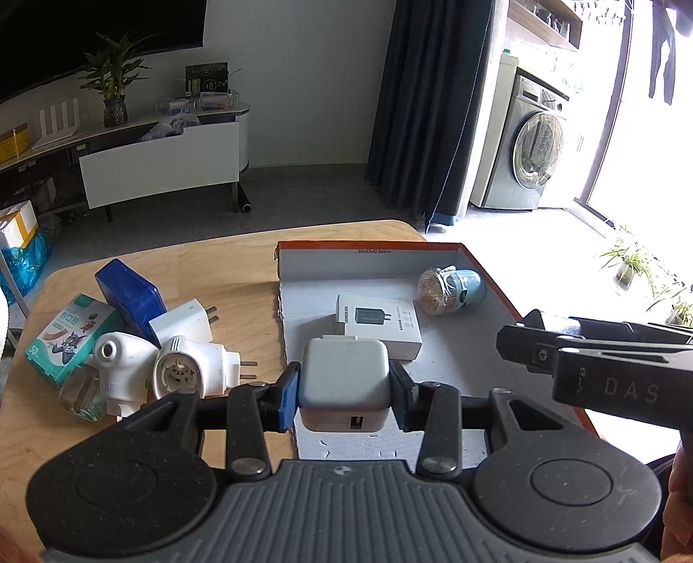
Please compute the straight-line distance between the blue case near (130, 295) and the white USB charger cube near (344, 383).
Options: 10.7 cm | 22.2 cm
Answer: 22.2 cm
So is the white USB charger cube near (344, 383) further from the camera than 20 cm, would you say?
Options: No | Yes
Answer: No
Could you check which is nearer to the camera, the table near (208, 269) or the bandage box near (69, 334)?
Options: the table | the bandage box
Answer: the bandage box
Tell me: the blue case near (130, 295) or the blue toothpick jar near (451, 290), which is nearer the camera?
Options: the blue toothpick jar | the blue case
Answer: the blue case
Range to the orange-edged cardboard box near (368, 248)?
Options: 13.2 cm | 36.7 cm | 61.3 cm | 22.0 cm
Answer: 36.7 cm
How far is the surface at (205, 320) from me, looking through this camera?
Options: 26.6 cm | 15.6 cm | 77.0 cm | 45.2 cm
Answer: 26.6 cm
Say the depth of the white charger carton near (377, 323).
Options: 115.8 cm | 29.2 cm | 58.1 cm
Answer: 29.2 cm
